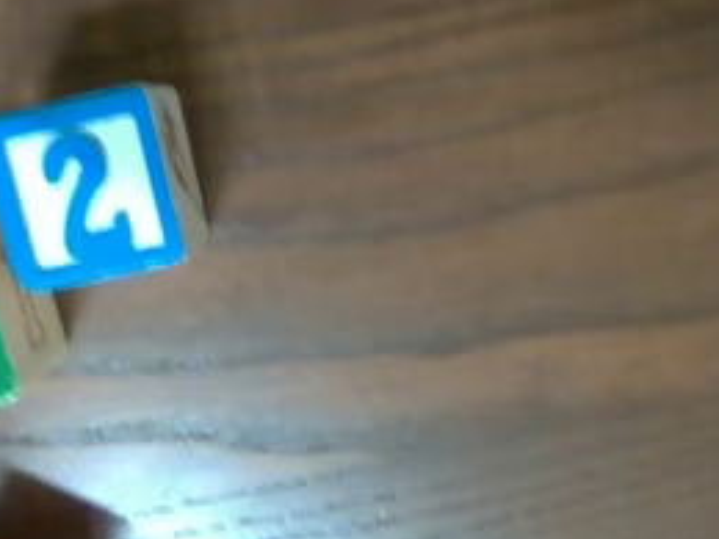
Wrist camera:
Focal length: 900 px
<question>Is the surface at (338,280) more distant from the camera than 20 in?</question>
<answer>No.</answer>
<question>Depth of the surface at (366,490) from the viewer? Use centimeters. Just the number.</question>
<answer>19.1</answer>
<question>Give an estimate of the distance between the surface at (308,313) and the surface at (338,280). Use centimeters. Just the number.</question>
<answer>0.9</answer>
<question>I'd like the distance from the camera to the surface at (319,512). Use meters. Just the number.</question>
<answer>0.191</answer>
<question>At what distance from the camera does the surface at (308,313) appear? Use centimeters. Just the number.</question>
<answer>18.4</answer>
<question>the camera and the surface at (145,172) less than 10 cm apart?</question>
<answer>No.</answer>
